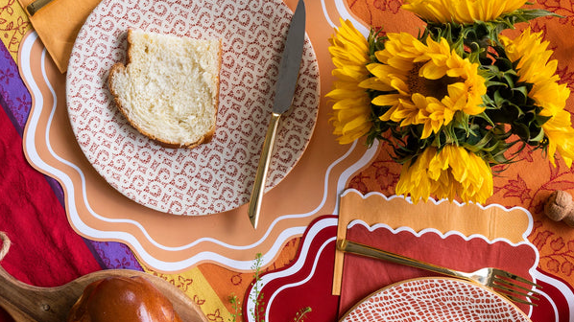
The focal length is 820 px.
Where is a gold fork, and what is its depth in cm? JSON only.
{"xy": [481, 276], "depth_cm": 82.9}
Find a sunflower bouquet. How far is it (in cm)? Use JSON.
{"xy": [456, 84], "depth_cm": 63.9}
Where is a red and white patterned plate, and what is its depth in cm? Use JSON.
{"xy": [238, 88], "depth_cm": 82.2}
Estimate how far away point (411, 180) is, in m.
0.698
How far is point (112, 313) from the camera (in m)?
0.745
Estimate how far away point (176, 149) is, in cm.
81.7
